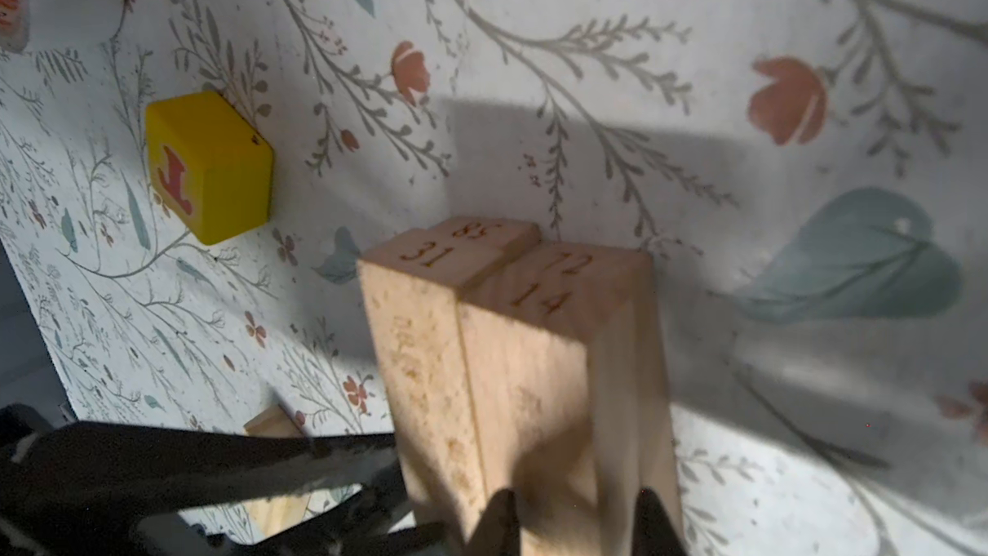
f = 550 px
To tow the yellow cube near 208,154 closer to the centre of the photo, which side of it should the rope be tied to, right or left? Answer: right
Pulling the yellow cube near 208,154 toward the side edge of the photo it's closest to: right or left? Answer: left
